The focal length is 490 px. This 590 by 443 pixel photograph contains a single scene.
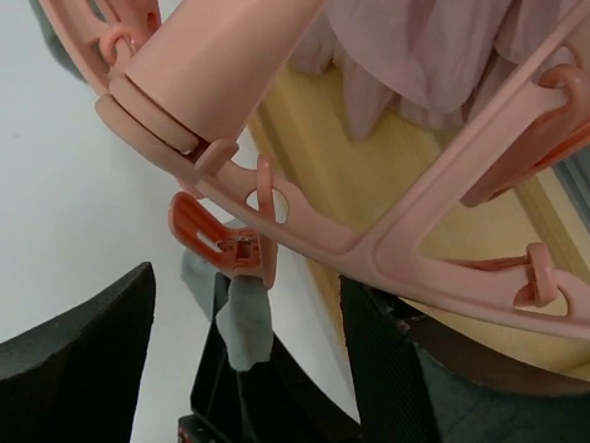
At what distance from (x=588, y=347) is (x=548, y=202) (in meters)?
0.140

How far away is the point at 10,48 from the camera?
1.848ft

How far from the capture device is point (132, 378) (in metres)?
0.118

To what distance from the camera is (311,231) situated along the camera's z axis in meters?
0.107

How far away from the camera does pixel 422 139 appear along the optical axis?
1.670 ft

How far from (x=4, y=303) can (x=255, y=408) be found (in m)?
0.419

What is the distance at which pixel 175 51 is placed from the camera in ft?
0.304

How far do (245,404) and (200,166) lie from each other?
0.521ft

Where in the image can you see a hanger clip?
(227, 233)

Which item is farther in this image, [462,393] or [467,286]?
[467,286]

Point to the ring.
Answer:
(271, 15)

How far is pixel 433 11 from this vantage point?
1.104 ft

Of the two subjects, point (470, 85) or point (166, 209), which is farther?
point (166, 209)

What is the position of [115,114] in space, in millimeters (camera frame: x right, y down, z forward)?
(-36, -21, 94)

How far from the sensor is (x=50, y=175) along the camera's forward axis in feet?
1.754

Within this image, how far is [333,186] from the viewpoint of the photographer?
0.509 m

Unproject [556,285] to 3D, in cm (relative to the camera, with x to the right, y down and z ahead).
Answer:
(5.2, 1.3, 10.1)

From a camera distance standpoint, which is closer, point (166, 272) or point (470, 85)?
point (470, 85)

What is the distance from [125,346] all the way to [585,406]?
0.092m
